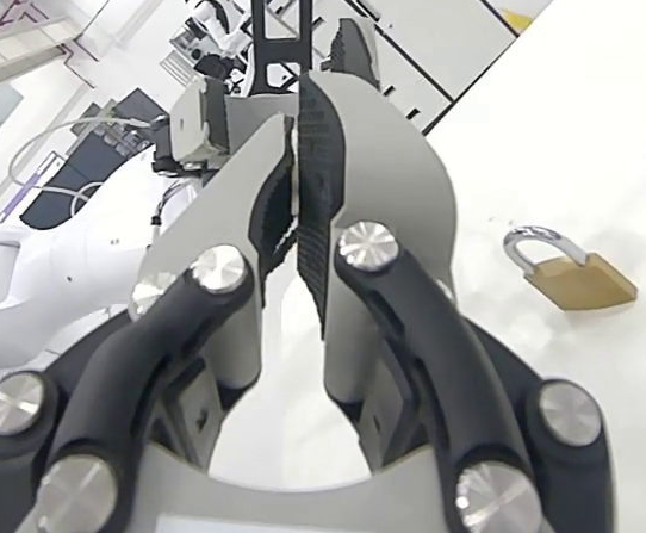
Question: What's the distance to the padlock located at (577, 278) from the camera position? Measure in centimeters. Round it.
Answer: Approx. 31cm.

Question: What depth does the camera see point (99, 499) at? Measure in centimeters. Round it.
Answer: Approx. 7cm.

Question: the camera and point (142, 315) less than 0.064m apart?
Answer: No.

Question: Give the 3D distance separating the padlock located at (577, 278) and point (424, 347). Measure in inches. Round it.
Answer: Approx. 10in.

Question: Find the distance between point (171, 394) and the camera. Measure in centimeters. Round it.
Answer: Approx. 9cm.

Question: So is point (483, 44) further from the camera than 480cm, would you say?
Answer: No.

